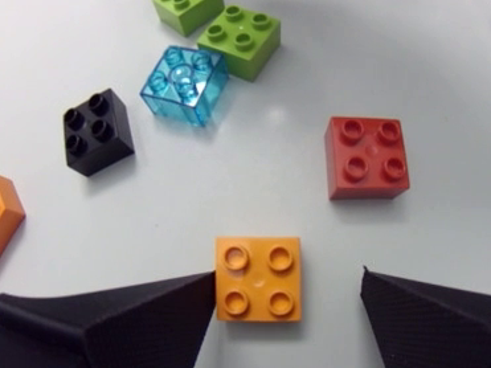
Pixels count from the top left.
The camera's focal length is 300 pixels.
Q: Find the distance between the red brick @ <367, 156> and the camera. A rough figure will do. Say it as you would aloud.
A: twelve centimetres
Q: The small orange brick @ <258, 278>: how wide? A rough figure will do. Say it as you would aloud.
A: three centimetres
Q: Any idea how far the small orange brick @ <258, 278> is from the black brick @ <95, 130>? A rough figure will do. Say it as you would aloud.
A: ten centimetres
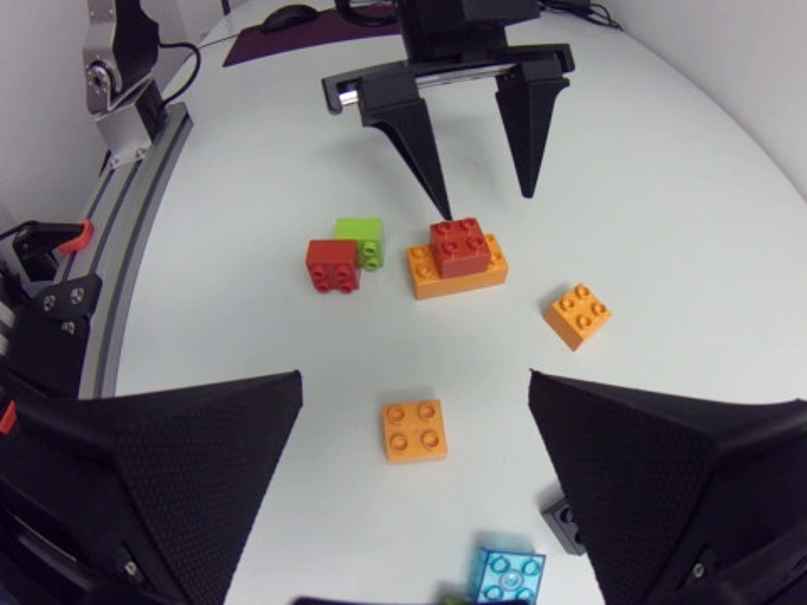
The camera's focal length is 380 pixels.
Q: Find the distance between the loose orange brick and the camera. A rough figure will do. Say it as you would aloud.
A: nineteen centimetres
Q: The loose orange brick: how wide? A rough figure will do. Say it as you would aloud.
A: three centimetres
